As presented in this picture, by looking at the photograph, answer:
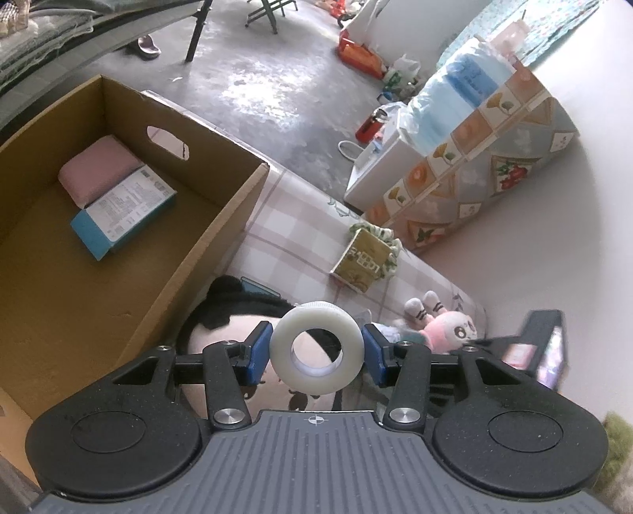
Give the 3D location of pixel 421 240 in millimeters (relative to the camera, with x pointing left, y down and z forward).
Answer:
(-283, -54, 776)

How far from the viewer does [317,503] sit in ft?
0.124

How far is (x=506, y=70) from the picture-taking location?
20.97 inches

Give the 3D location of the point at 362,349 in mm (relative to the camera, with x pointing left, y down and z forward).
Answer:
(-20, 39, 125)

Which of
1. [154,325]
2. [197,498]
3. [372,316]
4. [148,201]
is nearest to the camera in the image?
[197,498]

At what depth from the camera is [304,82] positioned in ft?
4.585

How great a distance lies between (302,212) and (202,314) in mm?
241

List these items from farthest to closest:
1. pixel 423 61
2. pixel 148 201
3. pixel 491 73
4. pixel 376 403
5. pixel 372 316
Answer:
pixel 423 61 → pixel 491 73 → pixel 372 316 → pixel 376 403 → pixel 148 201

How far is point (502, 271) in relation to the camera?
55.7 centimetres

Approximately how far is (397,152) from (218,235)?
0.758 meters

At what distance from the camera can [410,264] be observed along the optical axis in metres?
0.483

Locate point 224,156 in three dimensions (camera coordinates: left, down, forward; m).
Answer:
(0.106, -0.118, 0.308)

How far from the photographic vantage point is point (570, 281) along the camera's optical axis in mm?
381

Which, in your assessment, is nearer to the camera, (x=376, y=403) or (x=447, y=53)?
(x=376, y=403)

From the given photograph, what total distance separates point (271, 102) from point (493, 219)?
1.050 metres

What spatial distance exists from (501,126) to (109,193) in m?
0.686

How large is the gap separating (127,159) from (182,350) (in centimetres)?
27.5

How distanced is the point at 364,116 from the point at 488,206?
1099 mm

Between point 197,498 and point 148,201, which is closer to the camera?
point 197,498

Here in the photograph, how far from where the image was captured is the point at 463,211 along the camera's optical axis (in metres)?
0.651

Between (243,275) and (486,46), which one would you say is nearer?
(243,275)

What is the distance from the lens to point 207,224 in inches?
14.15

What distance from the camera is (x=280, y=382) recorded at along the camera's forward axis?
0.211 m
